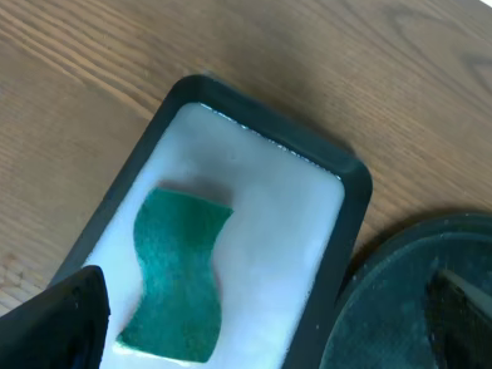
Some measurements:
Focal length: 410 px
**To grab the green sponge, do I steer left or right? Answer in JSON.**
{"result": "left"}

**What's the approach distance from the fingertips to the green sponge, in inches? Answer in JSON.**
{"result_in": 4.9}

